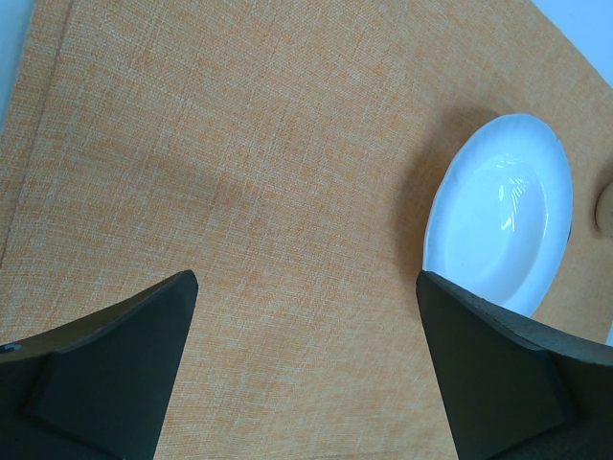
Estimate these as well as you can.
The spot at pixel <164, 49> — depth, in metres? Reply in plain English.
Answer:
The spot at pixel <164, 49> has a depth from the camera of 0.196 metres.
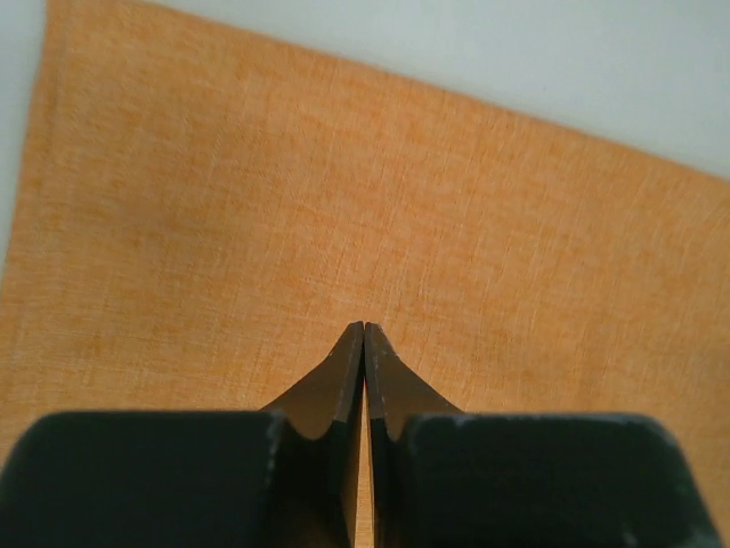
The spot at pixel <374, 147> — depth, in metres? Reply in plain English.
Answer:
The spot at pixel <374, 147> has a depth from the camera of 0.259 metres.
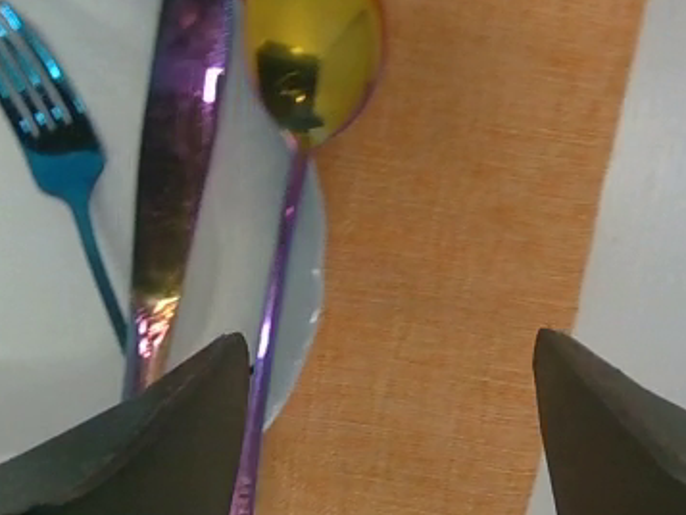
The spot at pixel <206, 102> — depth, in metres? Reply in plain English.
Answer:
The spot at pixel <206, 102> has a depth from the camera of 0.197 metres.
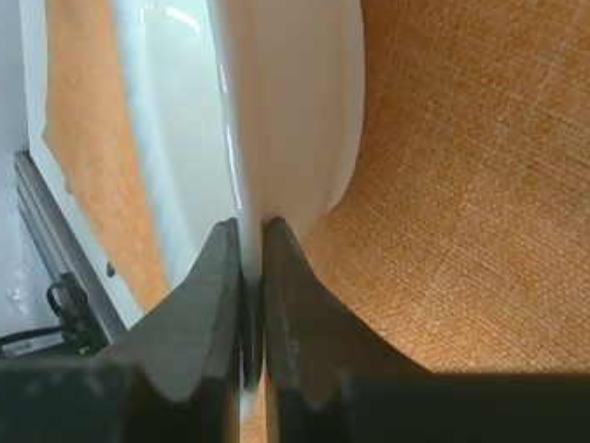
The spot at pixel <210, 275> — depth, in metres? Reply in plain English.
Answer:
The spot at pixel <210, 275> has a depth from the camera of 0.111 metres.
